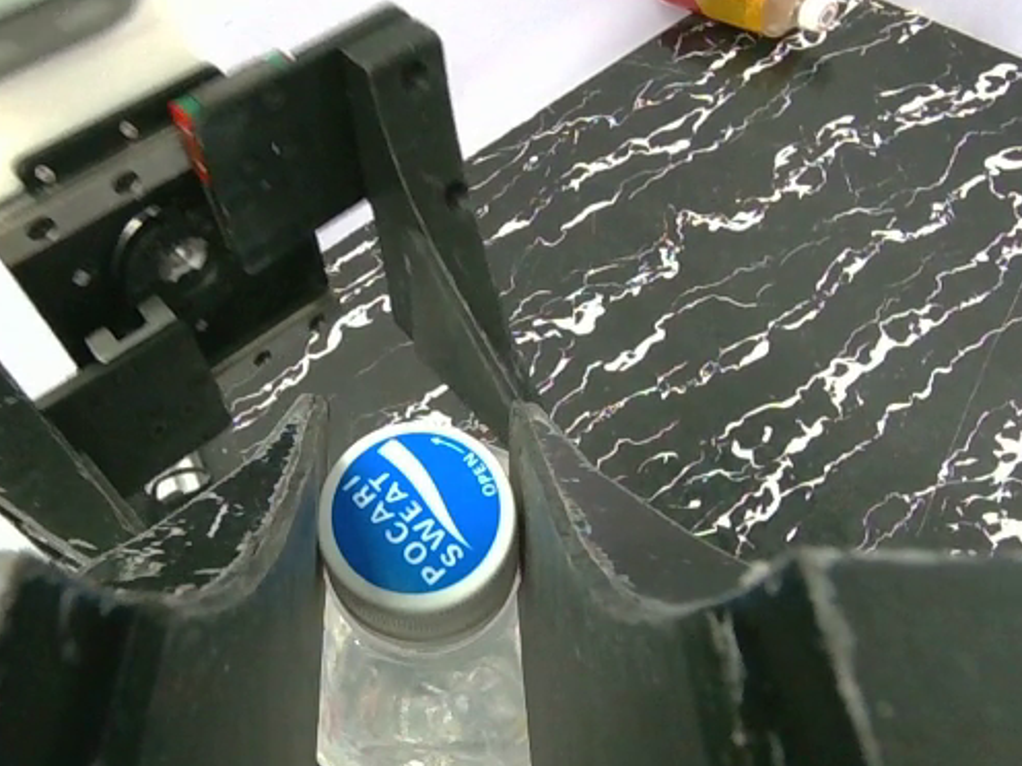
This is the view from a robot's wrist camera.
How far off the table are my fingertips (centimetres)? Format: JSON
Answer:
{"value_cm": 39.0}
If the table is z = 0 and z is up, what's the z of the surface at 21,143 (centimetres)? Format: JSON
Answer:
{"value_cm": 43.8}
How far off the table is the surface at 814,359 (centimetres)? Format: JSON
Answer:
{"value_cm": 0.0}
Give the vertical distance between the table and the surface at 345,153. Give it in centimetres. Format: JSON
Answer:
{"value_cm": 39.1}
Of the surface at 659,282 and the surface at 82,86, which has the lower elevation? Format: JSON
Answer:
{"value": "surface at 659,282"}
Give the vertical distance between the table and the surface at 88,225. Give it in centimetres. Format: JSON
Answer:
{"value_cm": 41.5}
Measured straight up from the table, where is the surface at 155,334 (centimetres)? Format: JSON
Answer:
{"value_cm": 38.3}
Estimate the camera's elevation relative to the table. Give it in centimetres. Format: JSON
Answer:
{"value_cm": 51.3}
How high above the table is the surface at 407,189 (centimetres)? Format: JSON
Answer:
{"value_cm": 38.6}
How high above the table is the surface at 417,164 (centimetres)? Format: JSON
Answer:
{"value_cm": 38.8}
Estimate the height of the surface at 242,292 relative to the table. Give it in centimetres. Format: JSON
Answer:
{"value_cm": 36.2}
